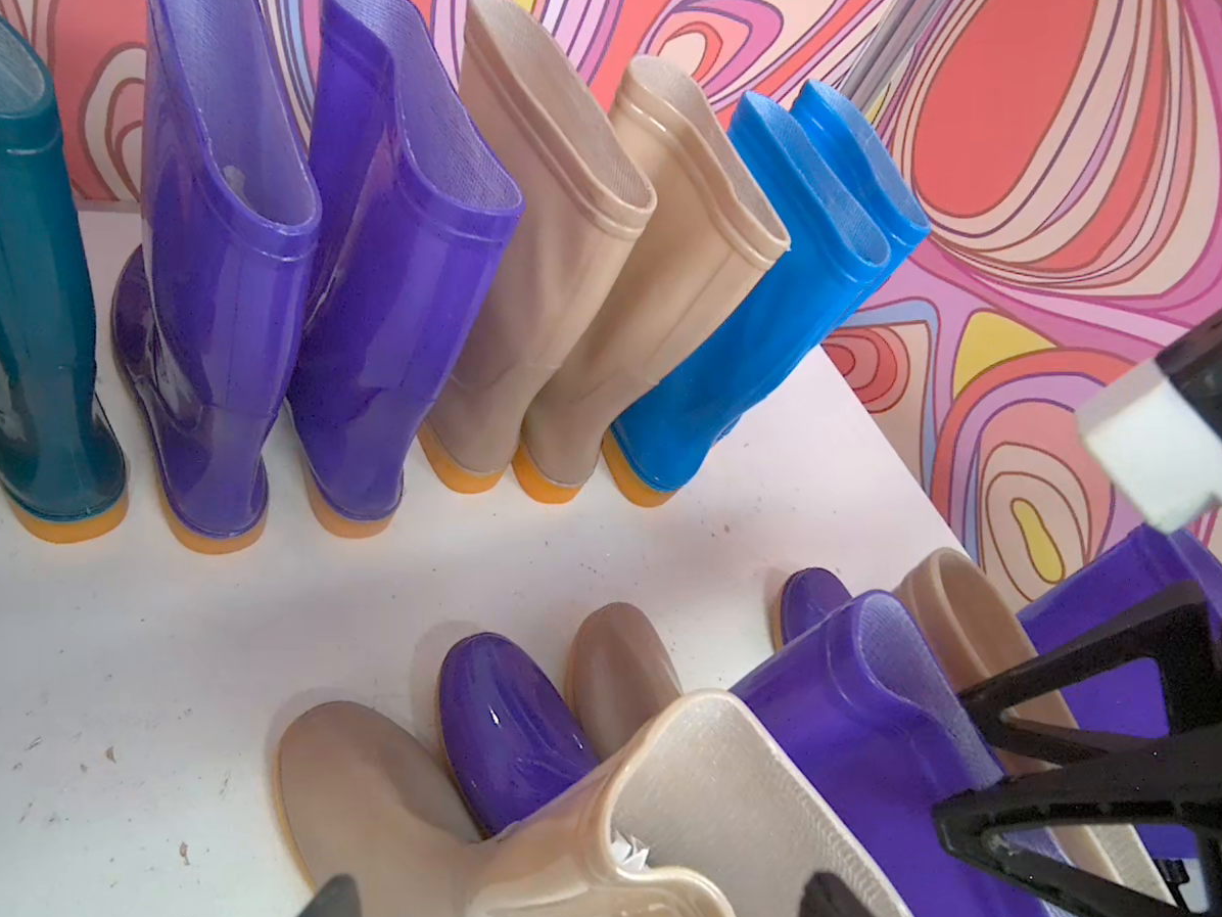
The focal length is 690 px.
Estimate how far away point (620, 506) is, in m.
0.600
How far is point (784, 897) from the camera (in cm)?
20.2
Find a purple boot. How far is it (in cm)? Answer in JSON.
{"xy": [424, 202], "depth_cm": 27.5}
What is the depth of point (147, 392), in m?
0.431
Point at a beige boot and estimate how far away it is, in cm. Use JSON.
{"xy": [716, 237], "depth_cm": 38.6}
